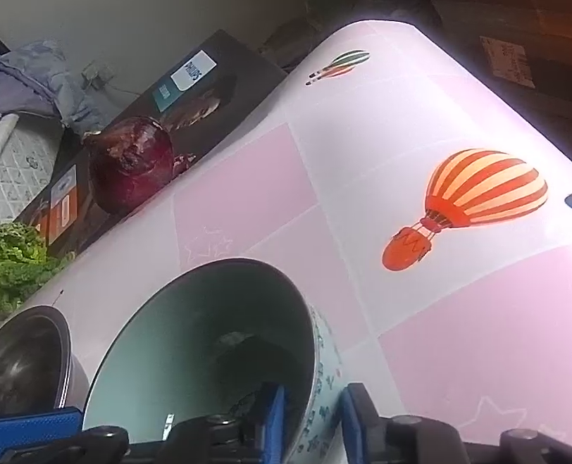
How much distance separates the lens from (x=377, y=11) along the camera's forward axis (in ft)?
4.178

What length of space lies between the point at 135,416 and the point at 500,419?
0.426 ft

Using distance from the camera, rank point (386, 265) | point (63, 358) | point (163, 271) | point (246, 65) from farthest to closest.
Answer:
point (246, 65) → point (163, 271) → point (63, 358) → point (386, 265)

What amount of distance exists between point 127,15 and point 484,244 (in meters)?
1.647

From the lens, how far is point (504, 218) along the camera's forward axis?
21.8cm

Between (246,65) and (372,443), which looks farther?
(246,65)

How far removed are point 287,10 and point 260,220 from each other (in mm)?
1540

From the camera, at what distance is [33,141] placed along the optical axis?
53.92 inches

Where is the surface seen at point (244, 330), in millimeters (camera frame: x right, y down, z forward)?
(-15, 35, 185)

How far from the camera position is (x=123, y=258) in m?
0.378

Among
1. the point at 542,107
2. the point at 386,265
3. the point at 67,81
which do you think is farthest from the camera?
the point at 67,81

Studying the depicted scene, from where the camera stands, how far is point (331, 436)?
4.99 inches

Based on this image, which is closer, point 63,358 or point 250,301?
point 250,301

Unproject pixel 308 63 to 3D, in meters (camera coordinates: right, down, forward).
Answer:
(0.018, -0.144, 0.433)

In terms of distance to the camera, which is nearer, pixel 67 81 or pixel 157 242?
pixel 157 242

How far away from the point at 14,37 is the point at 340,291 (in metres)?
1.718

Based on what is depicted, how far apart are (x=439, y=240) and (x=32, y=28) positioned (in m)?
1.716

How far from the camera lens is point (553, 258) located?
19.2 cm

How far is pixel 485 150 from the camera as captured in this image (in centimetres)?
26.0

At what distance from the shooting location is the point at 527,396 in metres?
0.159

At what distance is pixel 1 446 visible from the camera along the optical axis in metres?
0.170

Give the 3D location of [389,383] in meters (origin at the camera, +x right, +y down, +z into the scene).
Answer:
(0.040, 0.058, 0.195)

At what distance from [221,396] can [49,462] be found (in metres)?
0.109
